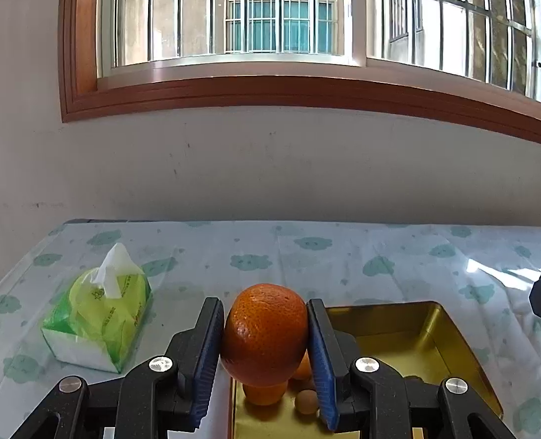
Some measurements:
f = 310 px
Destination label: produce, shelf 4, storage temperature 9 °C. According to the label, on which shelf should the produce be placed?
The produce should be placed on shelf 4.
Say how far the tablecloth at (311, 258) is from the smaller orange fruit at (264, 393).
The estimated distance from the smaller orange fruit at (264, 393) to the tablecloth at (311, 258) is 28 centimeters.
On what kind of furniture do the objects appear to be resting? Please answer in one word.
Table
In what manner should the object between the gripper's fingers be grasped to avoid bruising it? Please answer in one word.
Gently
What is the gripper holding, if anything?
A round, orange-coloured fruit
